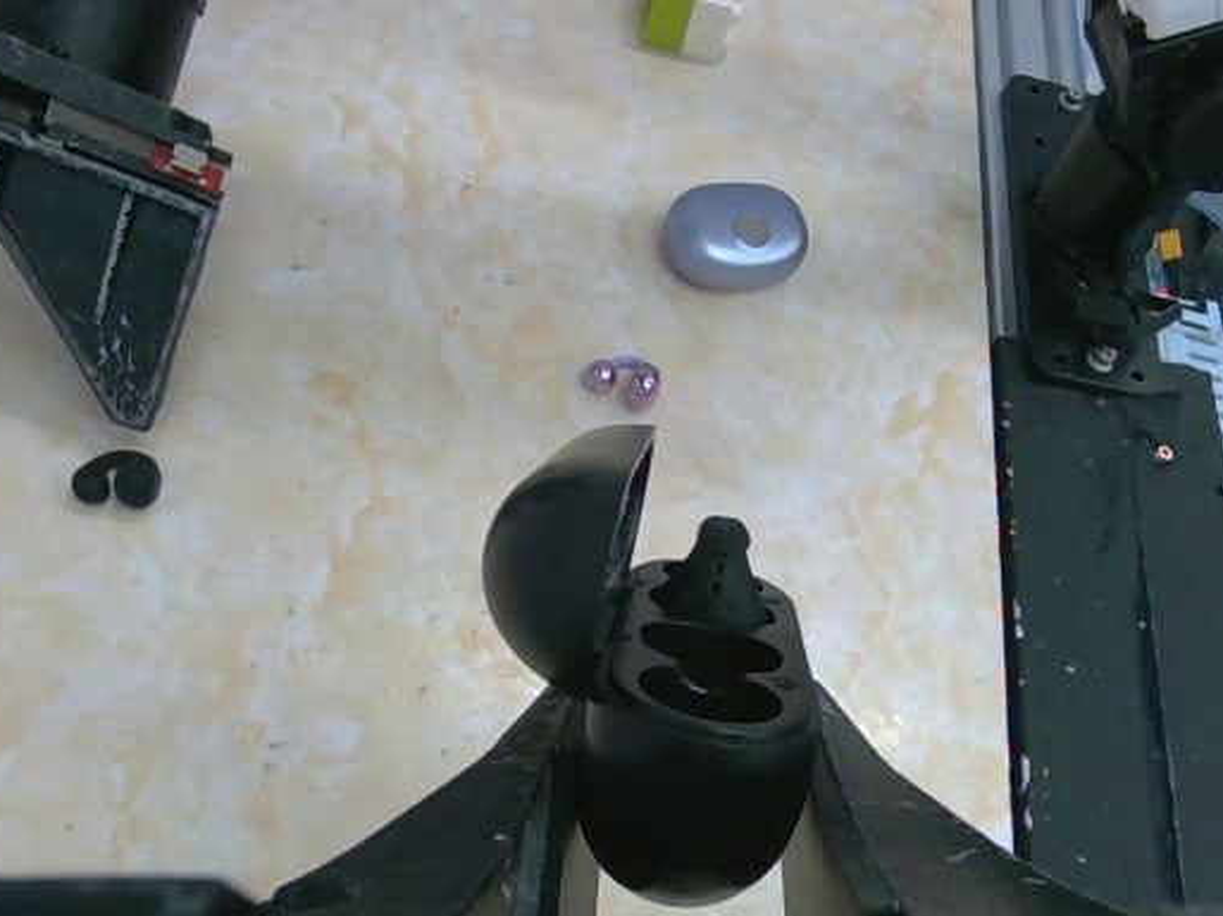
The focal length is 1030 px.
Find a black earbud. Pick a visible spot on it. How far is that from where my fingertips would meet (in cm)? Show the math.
Where the fingertips would meet: at (686, 706), depth ≈ 14.9 cm
Black earbud: at (125, 463), depth ≈ 35.4 cm
Forward = object depth − fingertip depth = 35.4 − 14.9 = 20.5 cm
Right of the fingertips ≈ -19.4 cm
Down from the fingertips ≈ -5.7 cm
Straight-line distance = √(forward² + right² + down²) = √(20.5² + (-19.4)² + (-5.7)²) = 28.8 cm
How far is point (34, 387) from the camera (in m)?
0.361
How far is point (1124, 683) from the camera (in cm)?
42.1
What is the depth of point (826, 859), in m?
0.086
